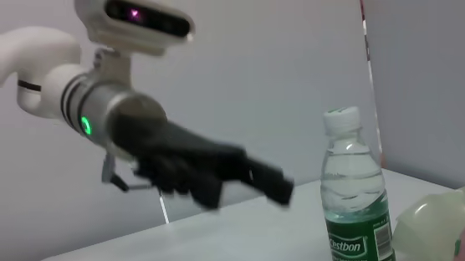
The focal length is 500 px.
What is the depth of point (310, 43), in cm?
84.7
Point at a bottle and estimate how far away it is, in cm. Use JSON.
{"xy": [357, 216], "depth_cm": 44.6}
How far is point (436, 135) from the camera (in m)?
0.758
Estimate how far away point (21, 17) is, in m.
0.722
